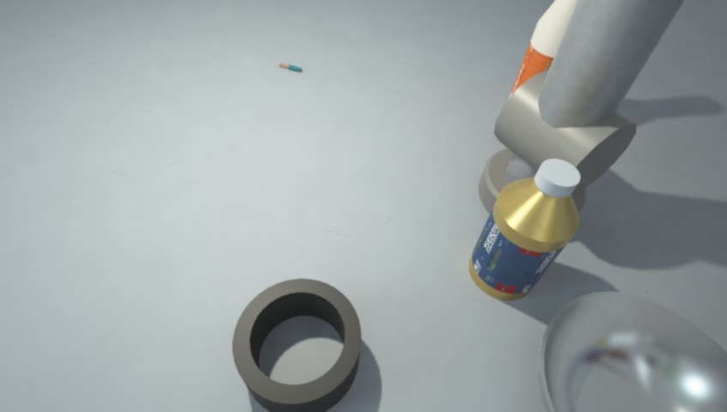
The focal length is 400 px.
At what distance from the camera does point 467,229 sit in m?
0.461

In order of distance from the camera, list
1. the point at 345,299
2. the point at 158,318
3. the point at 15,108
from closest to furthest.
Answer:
1. the point at 345,299
2. the point at 158,318
3. the point at 15,108

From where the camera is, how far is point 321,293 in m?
0.350

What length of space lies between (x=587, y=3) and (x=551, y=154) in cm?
12.9

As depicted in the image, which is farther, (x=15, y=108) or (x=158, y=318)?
(x=15, y=108)

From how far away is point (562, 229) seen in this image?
32.5cm

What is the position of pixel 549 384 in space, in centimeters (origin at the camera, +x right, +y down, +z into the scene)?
(15.6, 15.0, 33.9)

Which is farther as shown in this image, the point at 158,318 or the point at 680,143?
the point at 680,143

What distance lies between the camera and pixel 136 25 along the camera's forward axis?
0.716 m

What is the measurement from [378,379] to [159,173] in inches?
13.92

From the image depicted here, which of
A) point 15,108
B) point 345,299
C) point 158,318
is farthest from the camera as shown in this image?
point 15,108

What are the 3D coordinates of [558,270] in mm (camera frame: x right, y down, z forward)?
(208, 69, 432)

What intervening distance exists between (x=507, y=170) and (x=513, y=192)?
13.9 cm

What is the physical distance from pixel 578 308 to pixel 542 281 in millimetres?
73

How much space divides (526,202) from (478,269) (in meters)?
0.101

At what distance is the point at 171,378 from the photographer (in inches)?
13.61

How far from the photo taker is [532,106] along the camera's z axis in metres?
0.394

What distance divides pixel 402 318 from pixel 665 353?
0.229 metres

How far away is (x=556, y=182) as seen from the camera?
30.6 centimetres

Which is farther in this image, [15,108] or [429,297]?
[15,108]

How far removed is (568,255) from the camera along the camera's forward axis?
44.5cm

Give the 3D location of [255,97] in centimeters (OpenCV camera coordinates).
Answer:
(-16.1, -16.1, 59.9)

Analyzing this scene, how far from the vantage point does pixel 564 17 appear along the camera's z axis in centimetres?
46.0
